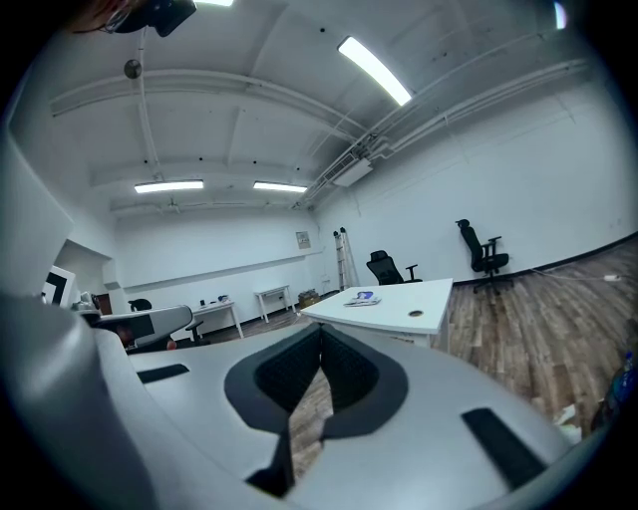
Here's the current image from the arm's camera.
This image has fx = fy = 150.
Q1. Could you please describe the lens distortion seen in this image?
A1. Strong fisheye distortion, with dark corners

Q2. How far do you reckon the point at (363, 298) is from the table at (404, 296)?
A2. ~0.23 metres

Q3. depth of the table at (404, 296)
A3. ~0.77 metres

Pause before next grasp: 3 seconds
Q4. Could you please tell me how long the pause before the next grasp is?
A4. The pause before the next grasp is 3 seconds.

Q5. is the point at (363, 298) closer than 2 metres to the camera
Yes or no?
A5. yes

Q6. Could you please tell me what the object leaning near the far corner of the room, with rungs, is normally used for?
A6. Climbing to reach high places

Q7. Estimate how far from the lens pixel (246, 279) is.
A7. ~3.45 metres

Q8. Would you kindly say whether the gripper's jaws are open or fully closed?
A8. Partly open

